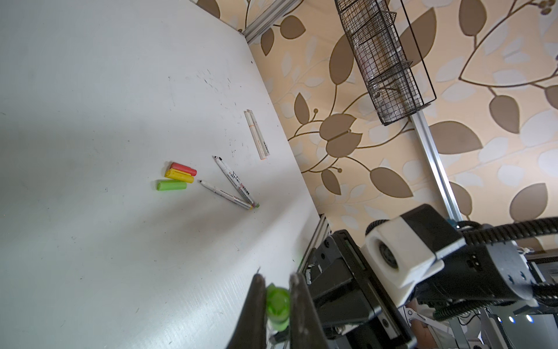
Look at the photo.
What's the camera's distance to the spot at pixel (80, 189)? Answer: 20.8 centimetres.
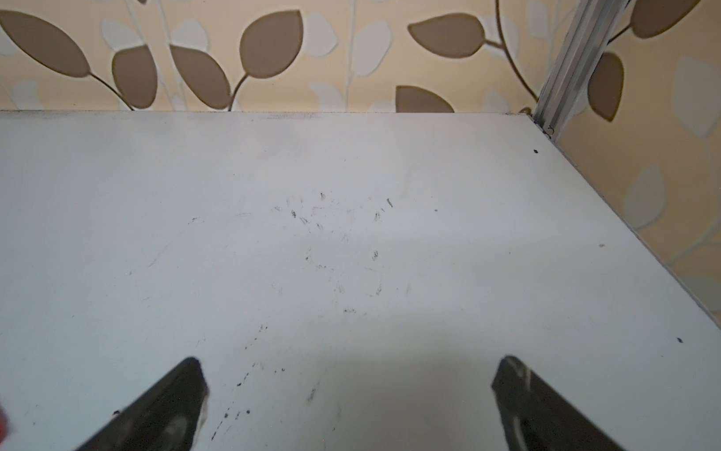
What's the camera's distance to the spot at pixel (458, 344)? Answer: 21.1 centimetres.
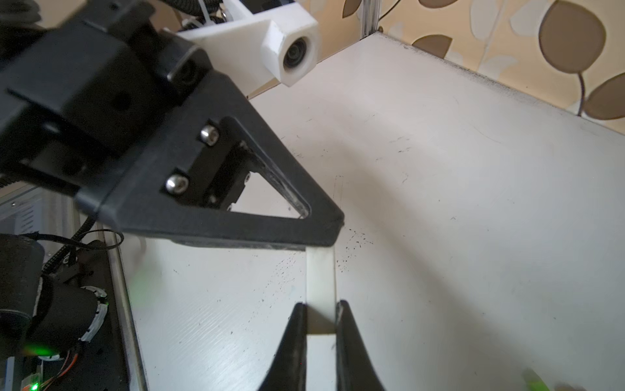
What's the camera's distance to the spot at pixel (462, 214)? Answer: 29.9 centimetres.
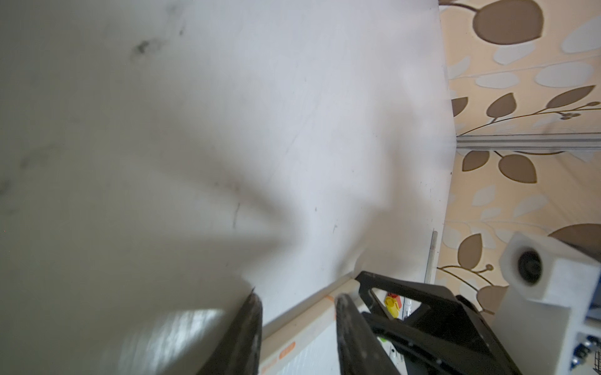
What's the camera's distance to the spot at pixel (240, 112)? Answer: 8.0 centimetres.
